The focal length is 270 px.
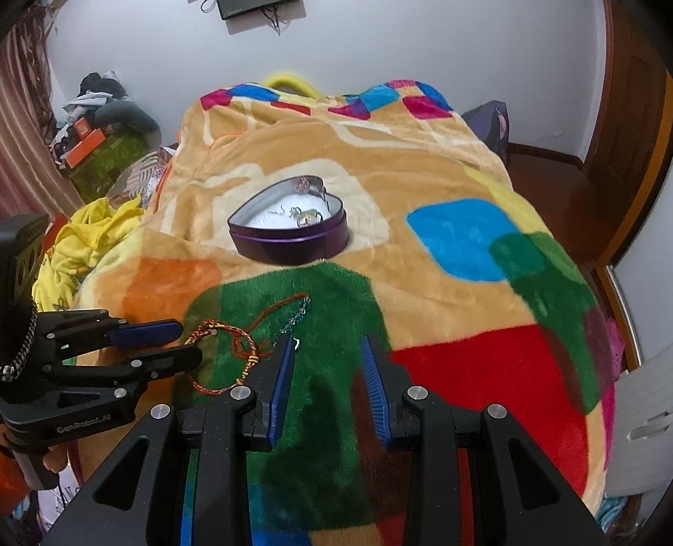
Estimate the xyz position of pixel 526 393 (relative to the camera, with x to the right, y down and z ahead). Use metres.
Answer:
(0.111, 0.069, 0.114)

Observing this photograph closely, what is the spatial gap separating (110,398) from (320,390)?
0.370ft

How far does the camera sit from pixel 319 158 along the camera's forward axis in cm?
30.8

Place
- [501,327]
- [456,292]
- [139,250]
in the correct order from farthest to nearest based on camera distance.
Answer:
[139,250]
[456,292]
[501,327]

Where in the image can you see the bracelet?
(234, 331)

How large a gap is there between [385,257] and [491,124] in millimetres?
1335

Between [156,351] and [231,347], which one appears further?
[231,347]

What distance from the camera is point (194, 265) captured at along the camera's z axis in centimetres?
22.7

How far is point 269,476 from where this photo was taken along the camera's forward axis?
109mm

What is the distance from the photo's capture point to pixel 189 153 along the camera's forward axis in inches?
20.80

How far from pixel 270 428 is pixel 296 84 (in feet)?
4.96

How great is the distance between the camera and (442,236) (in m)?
0.21

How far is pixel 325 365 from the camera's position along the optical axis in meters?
0.15

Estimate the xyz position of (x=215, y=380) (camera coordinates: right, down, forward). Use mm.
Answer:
(-78, 70, 151)

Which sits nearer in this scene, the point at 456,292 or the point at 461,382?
the point at 461,382

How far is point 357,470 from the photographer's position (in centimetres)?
11.0

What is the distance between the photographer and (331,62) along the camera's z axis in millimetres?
1071

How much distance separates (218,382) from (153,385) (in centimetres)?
5.0
